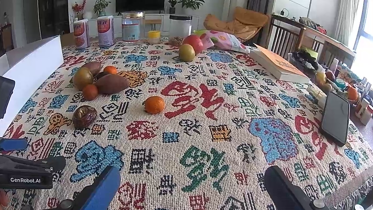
Q1. Estimate the distance between the camera and the book located at <280, 66>.
A1. 0.45 m

Q2. Can you estimate how wide the green fruit located at <186, 52> actually is?
A2. 0.05 m

Q3. I'd like to know which is nearer the camera: the mangosteen located at <84, 116> or the phone located at <336, 117>.
A3. The mangosteen

